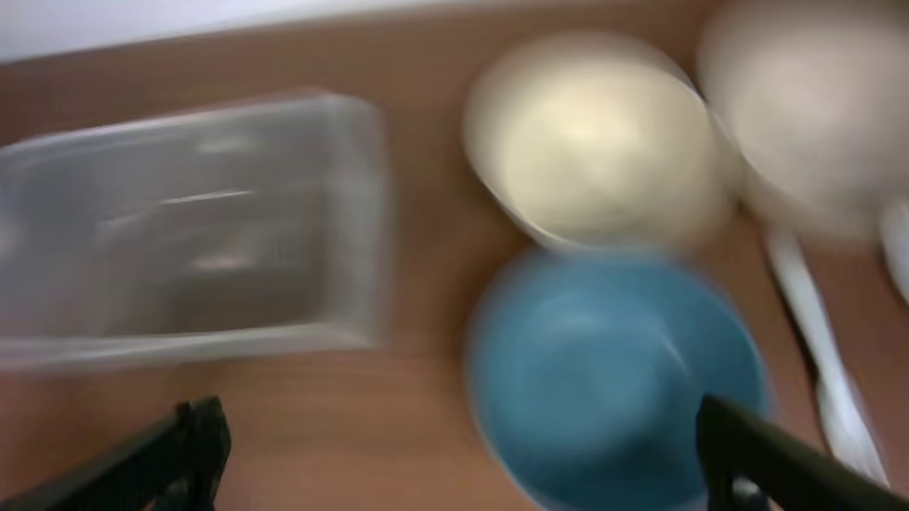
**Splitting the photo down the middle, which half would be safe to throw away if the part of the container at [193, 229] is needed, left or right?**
Right.

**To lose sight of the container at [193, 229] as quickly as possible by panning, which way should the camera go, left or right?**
Right.

